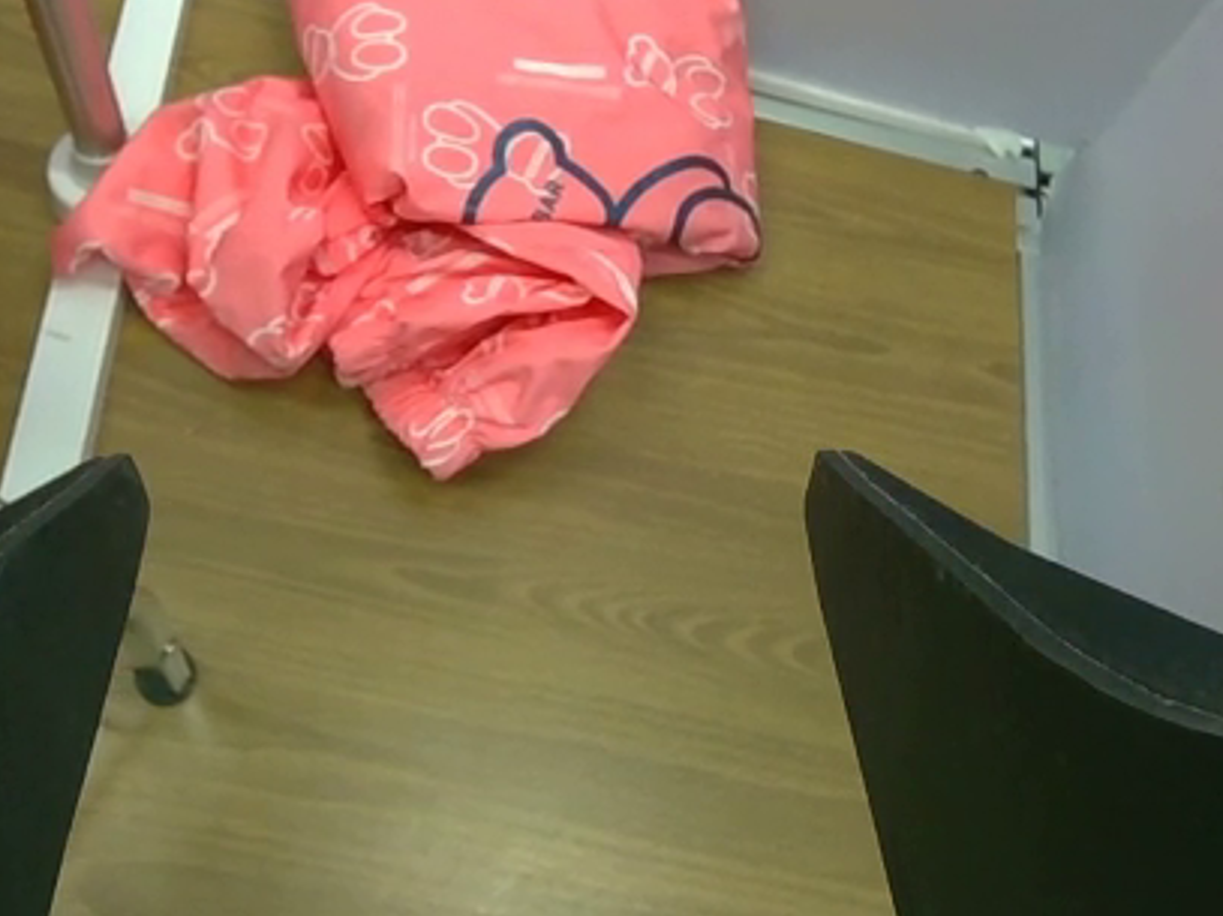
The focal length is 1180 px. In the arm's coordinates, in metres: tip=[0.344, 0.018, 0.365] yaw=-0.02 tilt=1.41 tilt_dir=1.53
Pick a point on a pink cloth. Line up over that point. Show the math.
Pink cloth: pixel (518, 139)
Going straight down, the gripper lands at: (360, 853)
Offset right in the picture ≈ 0.050 m
Offset up in the picture ≈ 0.286 m
Picture right, in the arm's axes = (cos(yaw), sin(yaw)) = (cos(-0.02), sin(-0.02)) = (1.000, -0.020)
Picture up, in the arm's axes = (-sin(yaw), cos(yaw)) = (0.020, 1.000)
Move = offset right · picture right + offset up · picture up = 0.050 · (1.000, -0.020) + 0.286 · (0.020, 1.000) = (0.056, 0.285) m
Goal = tip + move = (0.344, 0.018) + (0.056, 0.285) = (0.400, 0.303) m
Distance to move = √(0.056² + 0.285²) = 0.290 m
Lined up to begin with (within 0.02 m)? 0.290 ≥ 0.02, so no
